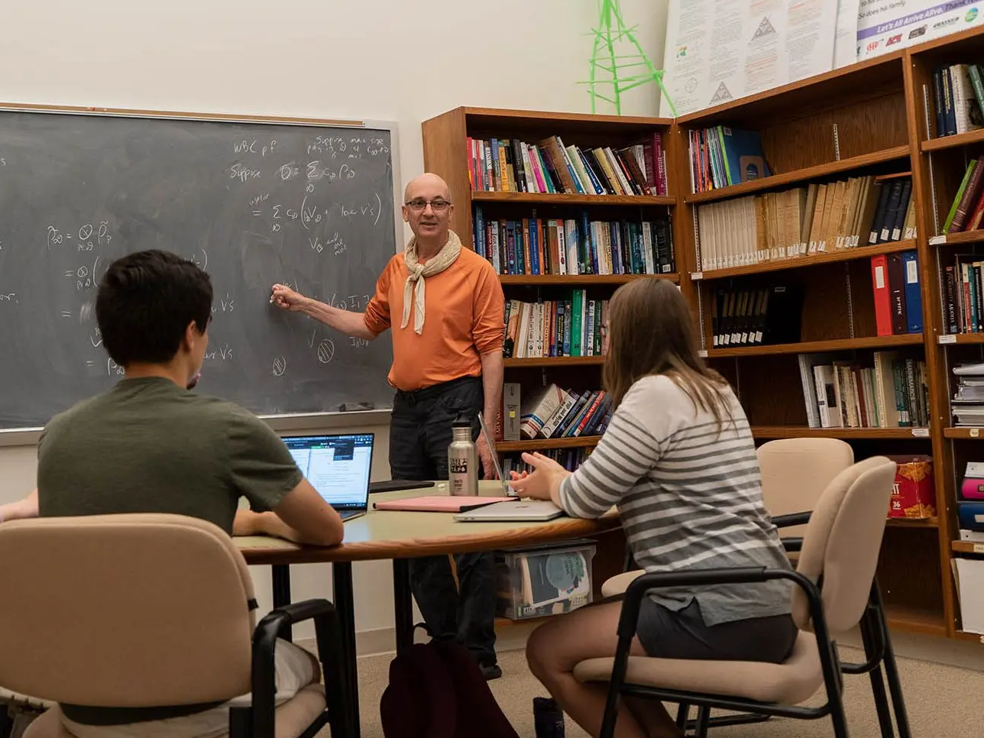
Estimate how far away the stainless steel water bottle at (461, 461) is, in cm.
300.8
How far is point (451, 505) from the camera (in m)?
2.869
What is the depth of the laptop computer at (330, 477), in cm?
290.2
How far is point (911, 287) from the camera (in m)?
4.234
